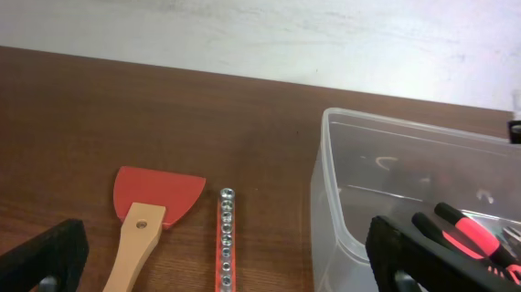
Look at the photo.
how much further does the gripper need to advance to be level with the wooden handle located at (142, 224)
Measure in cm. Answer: The wooden handle located at (142, 224) is 13.7 centimeters ahead.
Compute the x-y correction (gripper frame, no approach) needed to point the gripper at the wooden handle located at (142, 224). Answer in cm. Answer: The sideways and vertical offset from the gripper's axis to the wooden handle located at (142, 224) is 8.0 centimeters left and 12.9 centimeters down.
